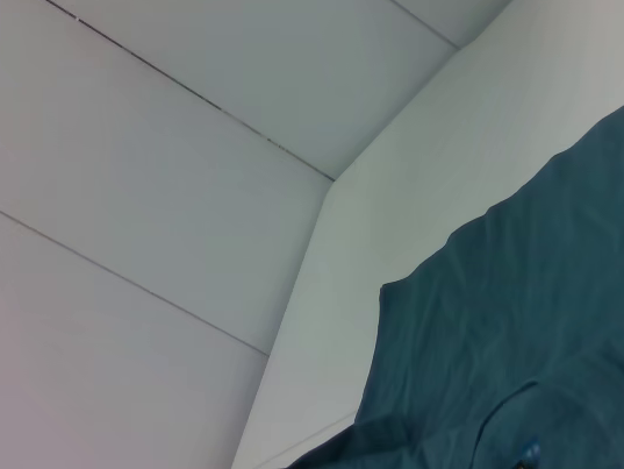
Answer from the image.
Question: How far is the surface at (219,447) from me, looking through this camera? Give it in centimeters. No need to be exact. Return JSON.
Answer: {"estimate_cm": 103}

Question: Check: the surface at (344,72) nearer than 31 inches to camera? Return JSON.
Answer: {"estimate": false}

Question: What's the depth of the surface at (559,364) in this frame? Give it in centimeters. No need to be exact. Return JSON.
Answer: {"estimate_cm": 47}

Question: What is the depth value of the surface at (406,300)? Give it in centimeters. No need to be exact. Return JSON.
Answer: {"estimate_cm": 74}

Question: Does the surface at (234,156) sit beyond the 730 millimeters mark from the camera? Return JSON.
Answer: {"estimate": true}

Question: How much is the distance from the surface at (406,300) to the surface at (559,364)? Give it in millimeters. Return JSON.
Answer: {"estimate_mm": 274}

